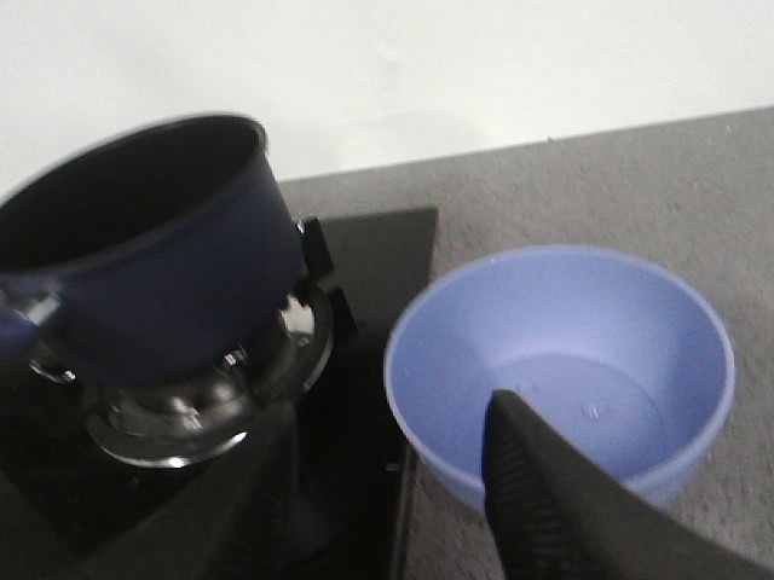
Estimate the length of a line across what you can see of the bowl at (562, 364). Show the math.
Actual span ~ 14.3 cm
Edges: (385, 384), (734, 370)
Span in pixels = sqrt((734 - 385)**2 + (384 - 370)**2) = 349 px
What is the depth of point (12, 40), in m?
0.564
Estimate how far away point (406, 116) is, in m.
0.583
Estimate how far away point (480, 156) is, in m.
0.578
